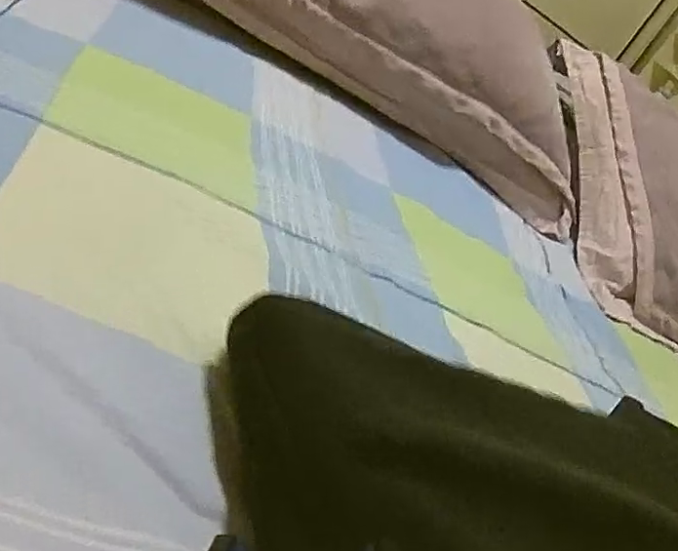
Taking the spot at pixel (57,52) as the closer one, how much farther is the spot at pixel (165,66)? In cm, please. Digits only. -> 8.7
In terms of depth, which comes first from the camera: the spot at pixel (213,148) or the spot at pixel (358,482)? -> spot at pixel (358,482)
Compare the depth of the spot at pixel (264,429) and the spot at pixel (403,204); which is closer to the camera? -> spot at pixel (264,429)
Distance, the spot at pixel (213,148) to the spot at pixel (264,429)? In cm, please. Digits only. -> 29.2
Not the pixel distance, the real one: how far is the spot at pixel (165,66) from the spot at pixel (57,52)? In cm, please. Digits only. -> 10.6
I need the actual distance from the spot at pixel (358,482) to the spot at pixel (403,204), not the on-screen one. In cm, please. Digits only. -> 43.2
What's the depth to the spot at pixel (2,236)? In cm, please. Digits only. -> 28.9
